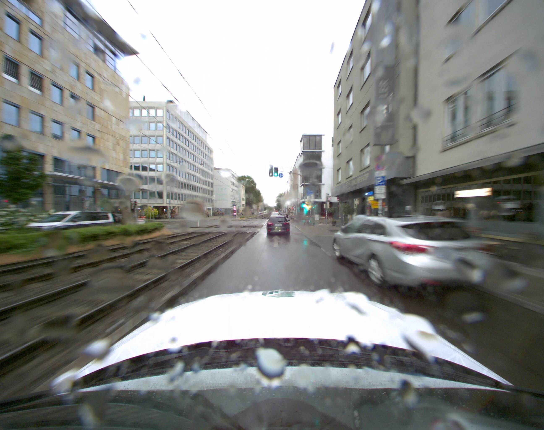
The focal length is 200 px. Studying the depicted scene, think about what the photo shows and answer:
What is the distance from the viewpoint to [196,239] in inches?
533

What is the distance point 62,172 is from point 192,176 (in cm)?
4821

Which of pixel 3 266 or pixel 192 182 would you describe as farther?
pixel 192 182

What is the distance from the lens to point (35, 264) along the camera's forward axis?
624cm

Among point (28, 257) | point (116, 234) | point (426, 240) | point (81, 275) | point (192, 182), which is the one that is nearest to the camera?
point (426, 240)

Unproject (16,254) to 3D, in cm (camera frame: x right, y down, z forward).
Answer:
(-856, 133, 670)

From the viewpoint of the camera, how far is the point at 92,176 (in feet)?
75.1

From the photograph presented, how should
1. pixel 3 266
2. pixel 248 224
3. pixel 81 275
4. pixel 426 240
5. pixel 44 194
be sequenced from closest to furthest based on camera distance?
pixel 426 240
pixel 81 275
pixel 3 266
pixel 44 194
pixel 248 224

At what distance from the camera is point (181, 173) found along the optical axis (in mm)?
58559

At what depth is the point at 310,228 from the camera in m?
20.1

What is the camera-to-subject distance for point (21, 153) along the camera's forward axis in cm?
1289

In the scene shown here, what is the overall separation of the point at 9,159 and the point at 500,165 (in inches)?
967

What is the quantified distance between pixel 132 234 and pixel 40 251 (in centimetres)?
521

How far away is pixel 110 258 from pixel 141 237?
595cm

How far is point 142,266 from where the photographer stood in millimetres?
6535

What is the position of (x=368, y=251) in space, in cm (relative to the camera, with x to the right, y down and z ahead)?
(211, 83, 462)

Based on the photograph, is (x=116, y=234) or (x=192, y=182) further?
(x=192, y=182)

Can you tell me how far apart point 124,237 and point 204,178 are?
6840 centimetres

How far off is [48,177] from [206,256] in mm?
15803

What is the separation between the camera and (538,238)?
16.6ft

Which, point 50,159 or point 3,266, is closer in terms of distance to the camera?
point 3,266

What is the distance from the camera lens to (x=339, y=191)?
21417 millimetres

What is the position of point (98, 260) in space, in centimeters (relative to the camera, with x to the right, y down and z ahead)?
(-585, 154, 673)
